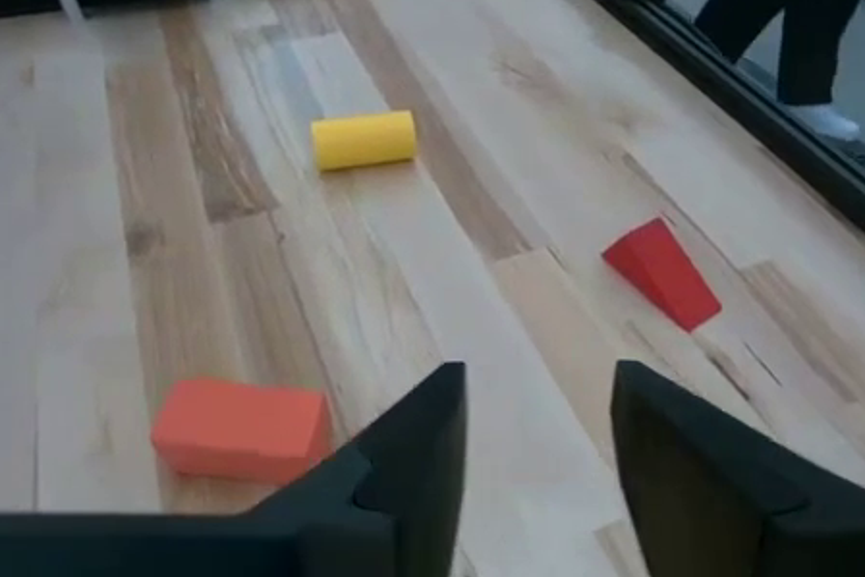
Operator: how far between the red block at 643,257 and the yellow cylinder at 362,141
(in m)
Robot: 0.178 m
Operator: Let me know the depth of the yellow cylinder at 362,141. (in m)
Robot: 0.374 m
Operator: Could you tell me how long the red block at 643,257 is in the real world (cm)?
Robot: 5.9 cm
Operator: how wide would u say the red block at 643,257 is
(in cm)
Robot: 3.1 cm
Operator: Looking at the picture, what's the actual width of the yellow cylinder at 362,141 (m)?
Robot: 0.028 m
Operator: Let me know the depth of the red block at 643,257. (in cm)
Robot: 32.9 cm
